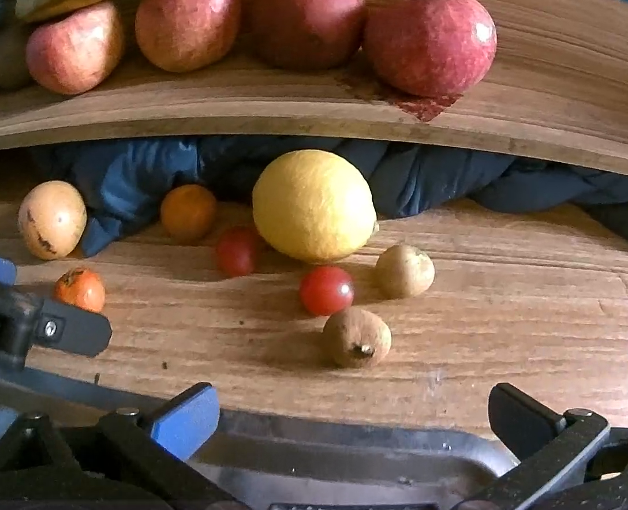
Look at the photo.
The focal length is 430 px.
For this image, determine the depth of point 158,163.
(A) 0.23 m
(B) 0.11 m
(A)
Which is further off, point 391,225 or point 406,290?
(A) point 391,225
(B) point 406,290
(A)
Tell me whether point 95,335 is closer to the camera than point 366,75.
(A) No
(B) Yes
(B)
